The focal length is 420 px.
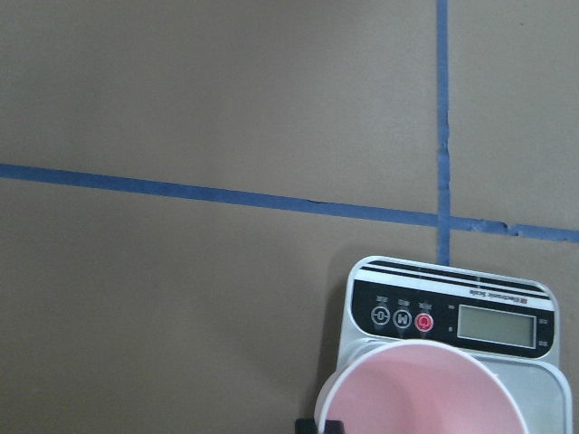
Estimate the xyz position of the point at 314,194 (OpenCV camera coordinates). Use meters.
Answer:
(0.018, -0.018, 0.306)

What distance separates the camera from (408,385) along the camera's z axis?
0.230m

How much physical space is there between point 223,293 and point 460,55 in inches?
10.62

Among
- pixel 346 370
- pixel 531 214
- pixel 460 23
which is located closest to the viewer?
pixel 346 370

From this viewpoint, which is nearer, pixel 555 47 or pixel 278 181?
pixel 278 181

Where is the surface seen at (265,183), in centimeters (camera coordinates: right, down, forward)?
(-1.8, -2.6, 30.4)

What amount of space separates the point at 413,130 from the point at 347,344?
17.1 cm

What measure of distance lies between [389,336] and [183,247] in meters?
0.148

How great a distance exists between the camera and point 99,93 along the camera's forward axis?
30.4 centimetres

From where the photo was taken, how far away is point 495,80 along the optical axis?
346 millimetres

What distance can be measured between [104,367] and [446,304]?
223mm

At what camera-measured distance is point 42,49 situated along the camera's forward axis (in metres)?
0.306

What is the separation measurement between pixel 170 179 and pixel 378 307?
167 mm

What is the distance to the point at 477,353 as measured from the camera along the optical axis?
0.895ft

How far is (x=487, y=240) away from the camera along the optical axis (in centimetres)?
31.4

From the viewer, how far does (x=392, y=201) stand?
0.312 metres

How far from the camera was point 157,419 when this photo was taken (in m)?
0.262

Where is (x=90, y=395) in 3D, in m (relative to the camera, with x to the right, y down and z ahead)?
(-0.124, 0.109, 0.260)

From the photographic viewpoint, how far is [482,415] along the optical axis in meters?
0.203

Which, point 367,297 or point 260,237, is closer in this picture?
point 367,297

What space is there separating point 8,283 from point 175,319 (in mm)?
109

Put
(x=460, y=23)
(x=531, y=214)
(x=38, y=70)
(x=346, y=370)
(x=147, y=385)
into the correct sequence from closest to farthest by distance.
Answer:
(x=346, y=370) < (x=147, y=385) < (x=38, y=70) < (x=531, y=214) < (x=460, y=23)

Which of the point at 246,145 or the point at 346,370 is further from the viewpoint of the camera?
the point at 246,145
